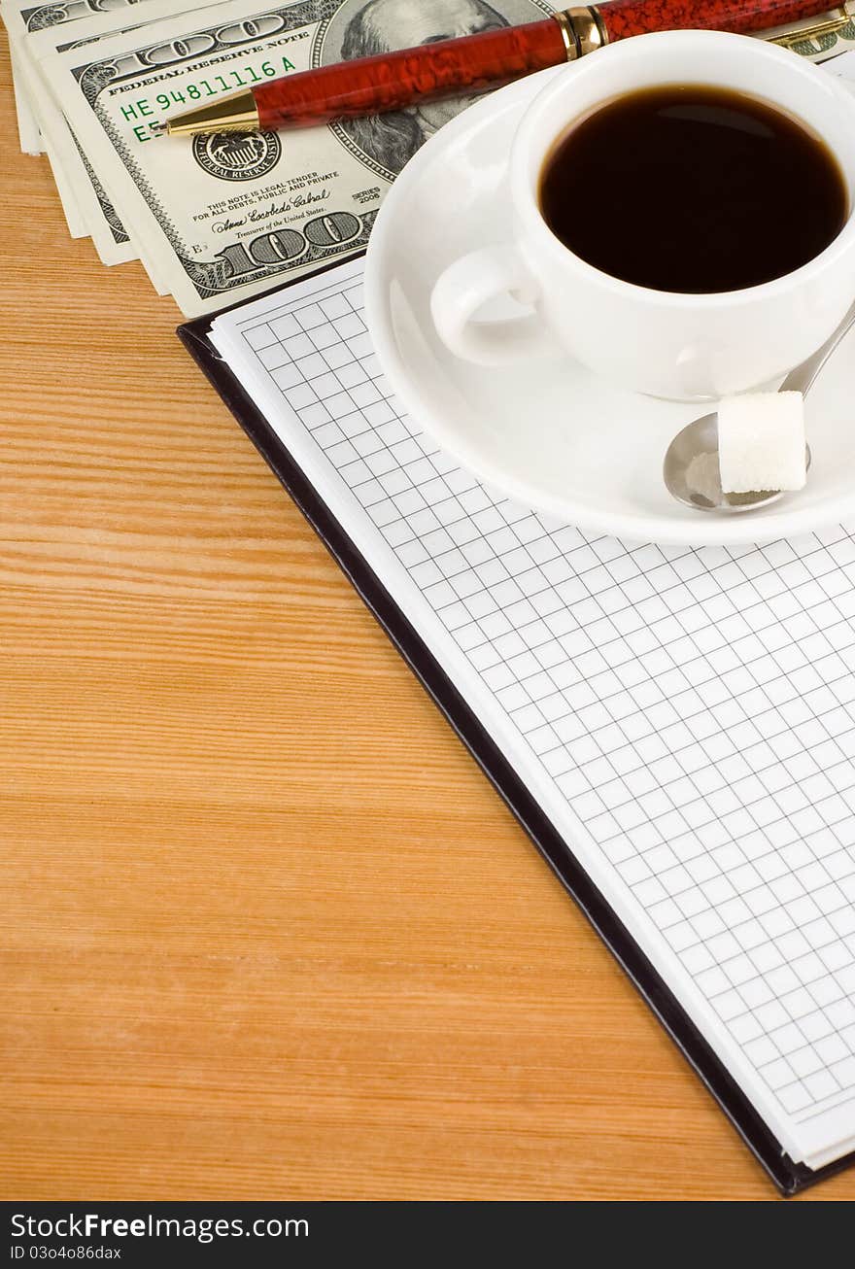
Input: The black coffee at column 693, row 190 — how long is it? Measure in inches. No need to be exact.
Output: 2 inches
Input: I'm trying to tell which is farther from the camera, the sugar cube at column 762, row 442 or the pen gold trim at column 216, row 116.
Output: The pen gold trim
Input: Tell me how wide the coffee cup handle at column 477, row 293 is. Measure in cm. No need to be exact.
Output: 2 centimetres
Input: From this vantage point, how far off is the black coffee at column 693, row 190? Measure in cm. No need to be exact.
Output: 35 centimetres
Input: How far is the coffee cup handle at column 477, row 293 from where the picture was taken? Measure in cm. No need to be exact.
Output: 33 centimetres
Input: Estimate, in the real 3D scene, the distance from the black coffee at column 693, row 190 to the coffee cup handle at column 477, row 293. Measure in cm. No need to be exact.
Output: 5 centimetres
